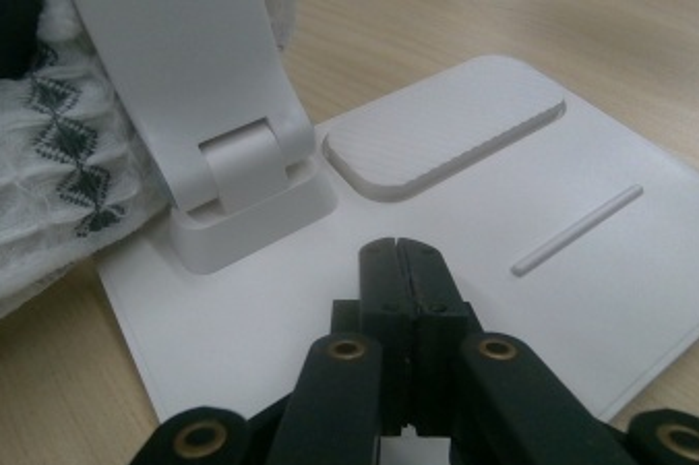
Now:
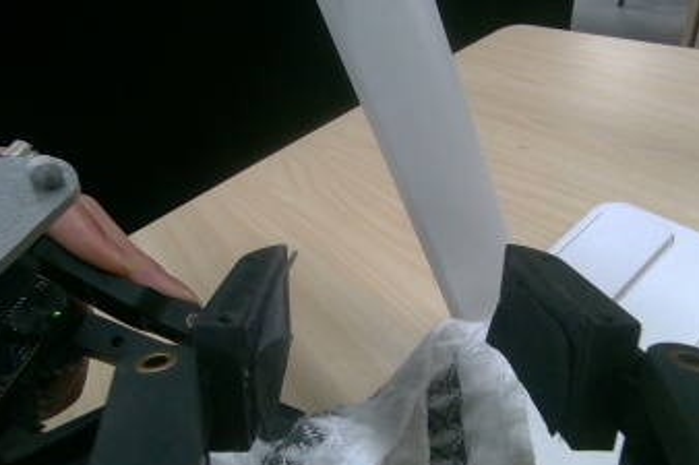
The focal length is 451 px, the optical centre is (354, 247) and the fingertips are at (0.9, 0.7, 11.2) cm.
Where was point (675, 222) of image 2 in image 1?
[567, 87]
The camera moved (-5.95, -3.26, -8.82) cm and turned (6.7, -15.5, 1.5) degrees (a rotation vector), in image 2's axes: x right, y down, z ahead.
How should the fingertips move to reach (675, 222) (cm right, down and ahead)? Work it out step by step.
In image 1: (567, 87)
Lens distortion: small
Corrected for the turn = (567, 87) rotated by (-6.7, 15.5, -1.5) degrees = (725, 113)
Shift in y = 113 - 222 = -109 px
Pixels from centre = 113 - 247 = -134 px
Depth = (focal length * move down - pixels from centre * move ahead) / shift = (451 * (-3.26) - (-134) * (-8.82)) / (-109) = (-1470.26 - 1181.88) / (-109) = -2652.14 / (-109) = 24.3 cm
Right of the camera = (x - centre x) * depth / focal length = (675 - 354) * 24.3 / 451 = 17.3 cm
Down from the camera = (y - centre y) * depth / focal length = (222 - 247) * 24.3 / 451 = -1.3 cm
Offset = (right, down, depth) - fingertips = (17.3, -1.3, 24.3) - (0.9, 0.7, 11.2) = (16.4, -2.0, 13.1) cm
Between the fingers? no
